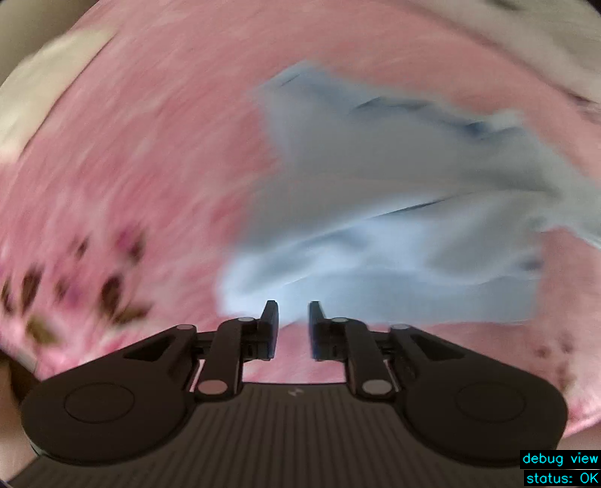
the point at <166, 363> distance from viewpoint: 7 cm
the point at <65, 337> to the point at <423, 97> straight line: 56 cm
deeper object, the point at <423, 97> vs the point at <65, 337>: The point at <423, 97>
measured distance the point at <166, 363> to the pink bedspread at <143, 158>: 30 cm
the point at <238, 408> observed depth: 5 cm
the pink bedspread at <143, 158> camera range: 29 cm
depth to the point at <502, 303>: 25 cm
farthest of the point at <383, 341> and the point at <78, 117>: The point at <78, 117>
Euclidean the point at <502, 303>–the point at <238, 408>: 32 cm
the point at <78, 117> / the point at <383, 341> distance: 48 cm
